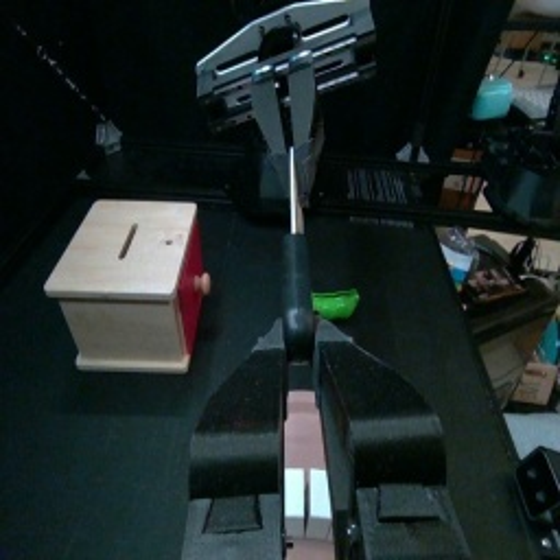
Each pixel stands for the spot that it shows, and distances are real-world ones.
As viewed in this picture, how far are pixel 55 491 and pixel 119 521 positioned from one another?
79 millimetres

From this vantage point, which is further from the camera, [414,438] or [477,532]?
[477,532]

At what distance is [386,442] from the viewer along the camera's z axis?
0.233 feet

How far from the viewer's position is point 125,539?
0.338 meters

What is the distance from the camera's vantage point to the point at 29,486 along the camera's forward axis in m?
0.364

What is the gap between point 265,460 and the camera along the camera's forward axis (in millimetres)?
70

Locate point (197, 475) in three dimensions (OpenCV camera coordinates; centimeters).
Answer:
(-1.7, 2.9, 7.0)

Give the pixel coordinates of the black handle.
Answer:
(292, 263)

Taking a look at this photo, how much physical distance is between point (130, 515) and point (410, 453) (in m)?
0.368

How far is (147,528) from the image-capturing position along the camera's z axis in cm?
34.4

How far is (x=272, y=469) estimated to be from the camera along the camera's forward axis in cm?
7.0

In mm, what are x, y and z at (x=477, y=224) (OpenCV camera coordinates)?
(408, -92, 704)

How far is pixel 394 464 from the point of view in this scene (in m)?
0.071

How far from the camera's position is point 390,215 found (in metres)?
0.698

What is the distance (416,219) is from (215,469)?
705 millimetres

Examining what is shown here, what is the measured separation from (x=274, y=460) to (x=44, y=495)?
1.334 ft
